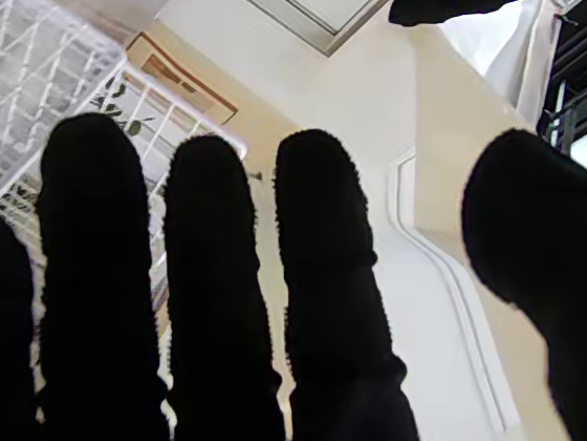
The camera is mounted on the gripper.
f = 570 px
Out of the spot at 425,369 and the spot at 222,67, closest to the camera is the spot at 425,369.
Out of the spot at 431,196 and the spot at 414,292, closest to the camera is the spot at 414,292.
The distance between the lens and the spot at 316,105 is 82.7 cm.
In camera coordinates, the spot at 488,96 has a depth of 89.3 cm.
